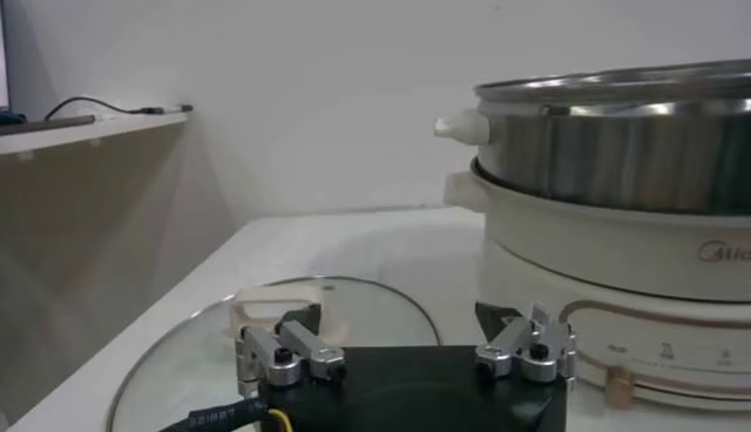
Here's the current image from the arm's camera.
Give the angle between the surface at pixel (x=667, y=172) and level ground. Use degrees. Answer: 86°
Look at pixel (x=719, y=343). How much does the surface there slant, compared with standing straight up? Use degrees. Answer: 1°
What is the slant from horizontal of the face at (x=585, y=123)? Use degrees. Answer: 86°
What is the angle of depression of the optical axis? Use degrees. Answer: 19°
